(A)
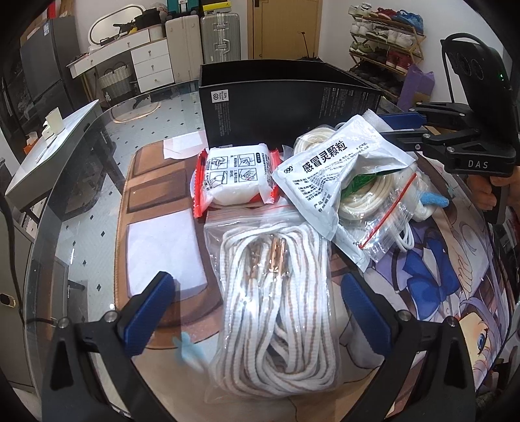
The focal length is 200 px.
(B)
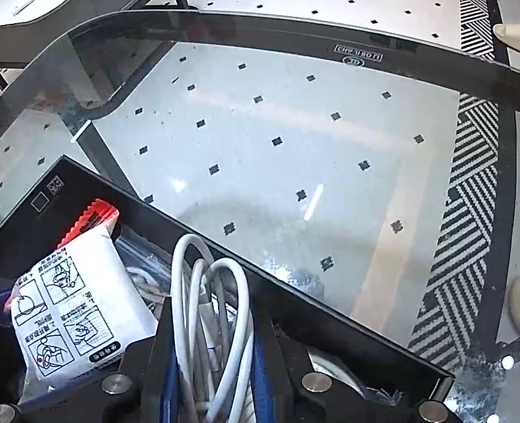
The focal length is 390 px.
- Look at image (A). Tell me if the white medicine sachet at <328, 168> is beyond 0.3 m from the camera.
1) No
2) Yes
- 1
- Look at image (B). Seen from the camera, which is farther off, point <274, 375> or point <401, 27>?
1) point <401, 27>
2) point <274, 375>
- 1
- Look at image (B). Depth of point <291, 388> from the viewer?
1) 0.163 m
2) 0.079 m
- 2
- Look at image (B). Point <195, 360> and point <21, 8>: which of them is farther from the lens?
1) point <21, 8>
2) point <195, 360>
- 1
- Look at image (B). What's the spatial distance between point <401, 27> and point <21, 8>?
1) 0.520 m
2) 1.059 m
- 2
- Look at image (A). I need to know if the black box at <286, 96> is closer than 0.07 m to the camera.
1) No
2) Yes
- 1
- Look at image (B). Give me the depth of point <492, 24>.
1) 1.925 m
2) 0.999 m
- 2
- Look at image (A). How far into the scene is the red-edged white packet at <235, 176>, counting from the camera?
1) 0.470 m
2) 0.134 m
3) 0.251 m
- 2
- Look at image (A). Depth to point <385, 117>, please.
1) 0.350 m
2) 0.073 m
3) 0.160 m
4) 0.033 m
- 3
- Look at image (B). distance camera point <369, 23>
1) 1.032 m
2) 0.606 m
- 1
